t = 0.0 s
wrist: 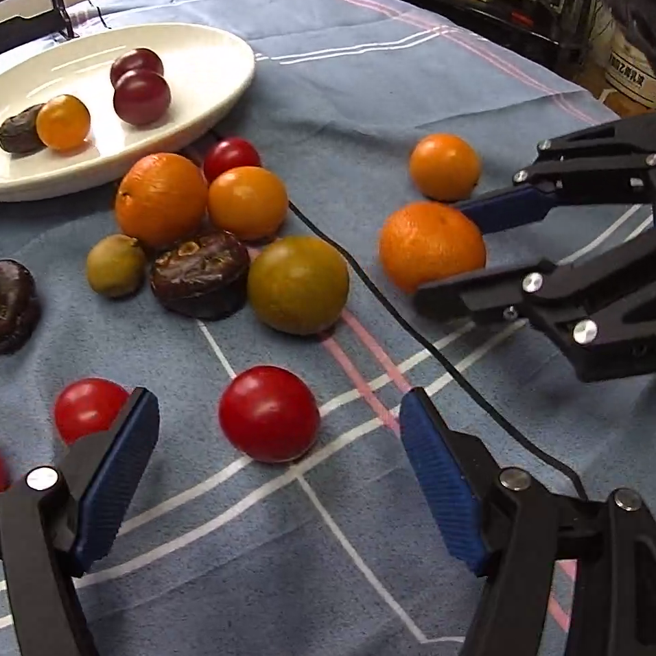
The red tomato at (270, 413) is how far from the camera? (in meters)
Looks like 0.119 meters.
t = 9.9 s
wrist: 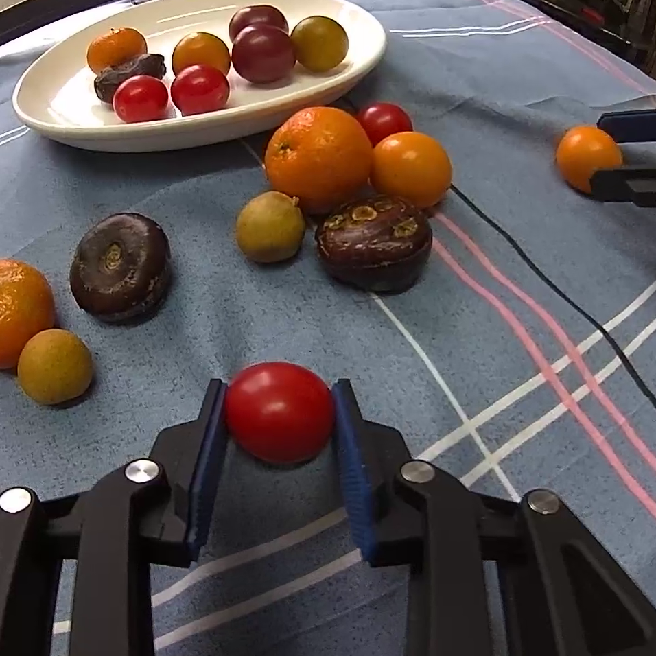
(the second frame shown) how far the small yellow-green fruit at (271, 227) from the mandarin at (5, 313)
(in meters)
0.099 meters
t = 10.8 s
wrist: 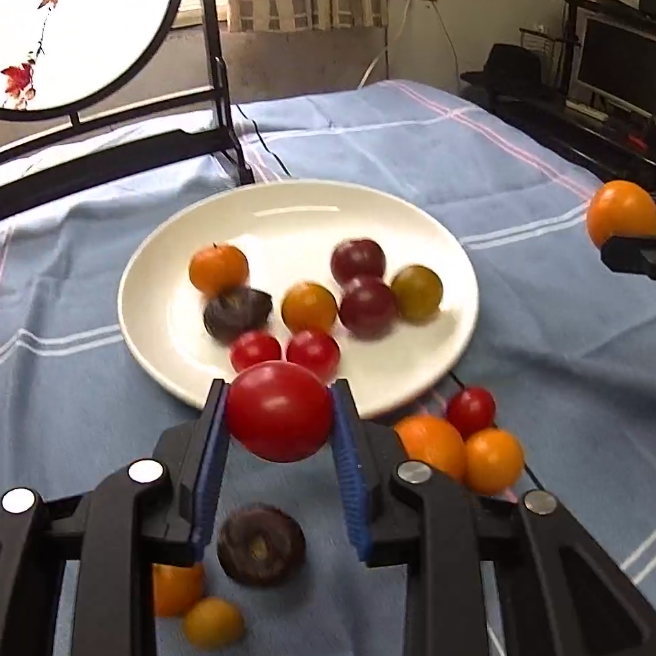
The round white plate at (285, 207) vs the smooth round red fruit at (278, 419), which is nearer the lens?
The smooth round red fruit.
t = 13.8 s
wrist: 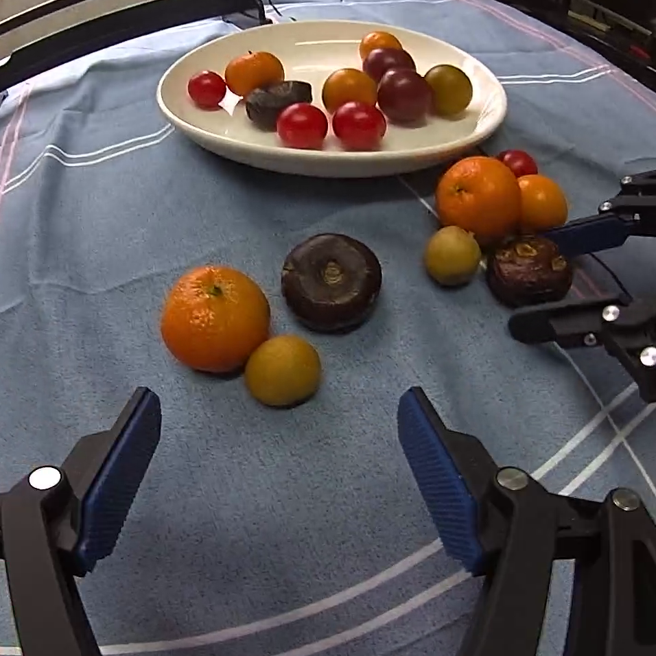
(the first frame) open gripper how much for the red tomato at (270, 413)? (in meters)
Best guess: 0.031 meters.
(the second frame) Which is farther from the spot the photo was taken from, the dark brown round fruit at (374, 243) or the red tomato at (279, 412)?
The dark brown round fruit is further.
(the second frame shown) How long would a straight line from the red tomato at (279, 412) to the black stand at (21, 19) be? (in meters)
Somewhere around 0.506 meters.
